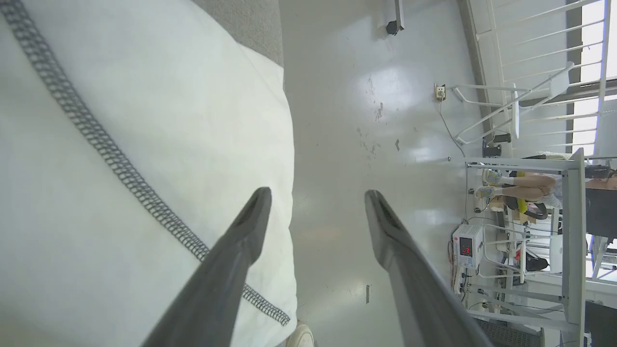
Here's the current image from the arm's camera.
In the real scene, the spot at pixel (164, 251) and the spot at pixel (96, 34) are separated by 11 centimeters, point to point.
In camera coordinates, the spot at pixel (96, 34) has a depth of 11 centimeters.
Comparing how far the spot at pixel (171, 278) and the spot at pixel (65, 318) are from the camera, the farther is the spot at pixel (171, 278).
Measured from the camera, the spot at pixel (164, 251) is 13 centimeters away.
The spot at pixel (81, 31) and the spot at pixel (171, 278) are 13 centimeters apart.
